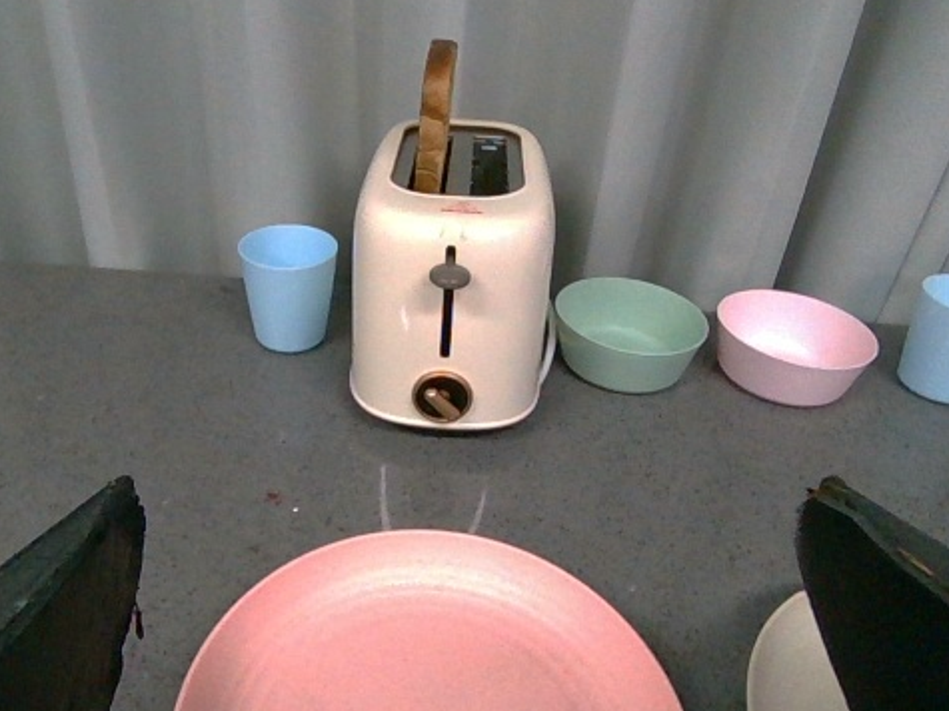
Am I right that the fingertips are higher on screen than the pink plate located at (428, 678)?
yes
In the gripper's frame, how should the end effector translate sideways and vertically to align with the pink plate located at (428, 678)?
right: 7mm and down: 273mm
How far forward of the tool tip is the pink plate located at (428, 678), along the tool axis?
180mm
